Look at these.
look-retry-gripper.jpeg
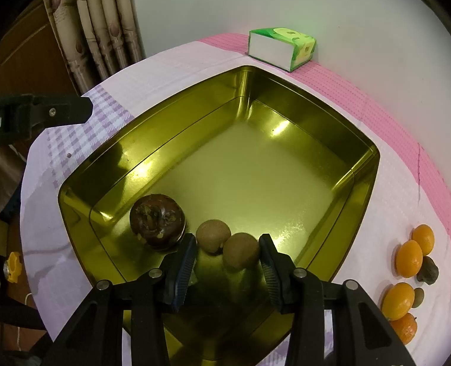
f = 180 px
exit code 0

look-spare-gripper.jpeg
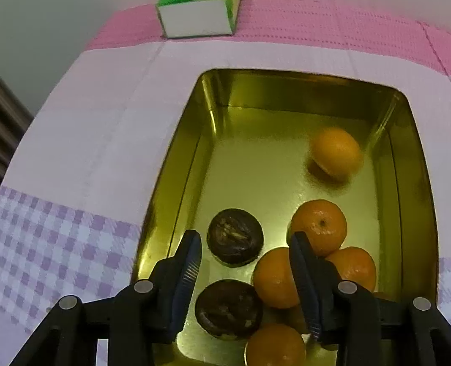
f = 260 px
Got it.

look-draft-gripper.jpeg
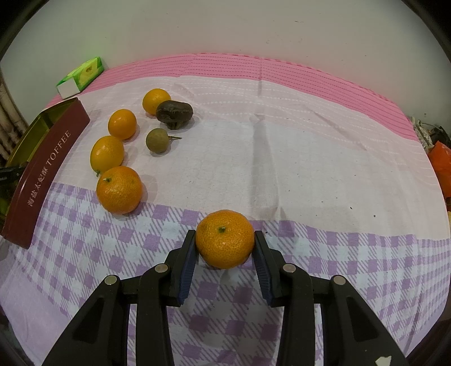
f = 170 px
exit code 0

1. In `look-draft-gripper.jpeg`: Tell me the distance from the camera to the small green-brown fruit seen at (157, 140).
Looks like 15.2cm.
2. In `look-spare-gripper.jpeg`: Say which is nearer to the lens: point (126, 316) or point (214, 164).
Point (126, 316), I think.
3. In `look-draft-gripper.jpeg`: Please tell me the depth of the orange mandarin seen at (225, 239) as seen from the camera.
Maybe 9.7cm.
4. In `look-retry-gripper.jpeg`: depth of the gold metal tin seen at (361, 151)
Its depth is about 14.5cm.
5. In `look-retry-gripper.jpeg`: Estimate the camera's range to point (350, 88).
I'd estimate 27.2cm.
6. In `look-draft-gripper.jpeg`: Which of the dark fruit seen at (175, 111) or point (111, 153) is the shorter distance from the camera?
Point (111, 153), by the look of it.
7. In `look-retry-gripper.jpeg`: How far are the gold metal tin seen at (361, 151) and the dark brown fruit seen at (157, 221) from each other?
Straight line: 19.5cm.
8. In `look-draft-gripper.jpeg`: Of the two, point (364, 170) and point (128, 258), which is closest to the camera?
Closer: point (128, 258)
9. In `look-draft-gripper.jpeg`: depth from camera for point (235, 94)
About 22.3cm.
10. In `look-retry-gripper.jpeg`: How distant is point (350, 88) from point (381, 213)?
It's about 27.4cm.
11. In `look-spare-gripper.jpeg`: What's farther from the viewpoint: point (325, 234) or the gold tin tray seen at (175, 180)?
The gold tin tray seen at (175, 180), by depth.
